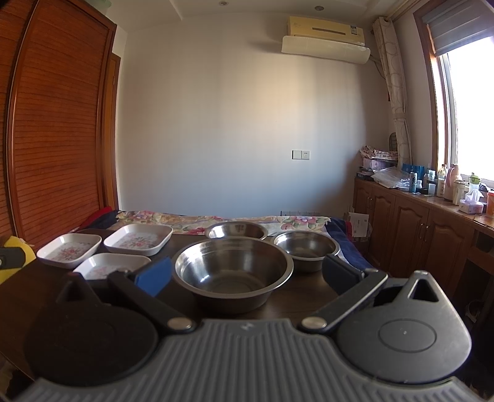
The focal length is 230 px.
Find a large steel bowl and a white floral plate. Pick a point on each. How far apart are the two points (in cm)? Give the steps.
Large steel bowl: at (223, 229), depth ≈ 52.6 cm
White floral plate: at (139, 239), depth ≈ 51.7 cm
Offset in the image plane ≈ 21.4 cm
Depth offset = 52.6 - 51.7 = 0.9 cm
Total distance = sqrt(offset in the image plane^2 + depth offset^2) = sqrt(21.4^2 + 0.9^2) = 21.4 cm
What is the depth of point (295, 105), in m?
2.096
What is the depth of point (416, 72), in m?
1.394
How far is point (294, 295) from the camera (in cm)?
33.6
